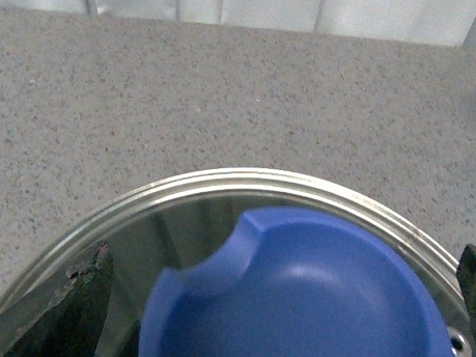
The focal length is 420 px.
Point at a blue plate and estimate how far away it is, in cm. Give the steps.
Pixel: (304, 323)
Endpoints: (143, 316), (440, 316)
Size in the image = 440 - 143 = 297 px
Real size ≈ 5.6 cm
Depth = focal length * real size / size in the image = 420 * 5.6 / 297 = 7.9 cm
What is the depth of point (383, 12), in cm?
41.2
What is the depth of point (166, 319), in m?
0.08
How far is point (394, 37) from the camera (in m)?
0.43
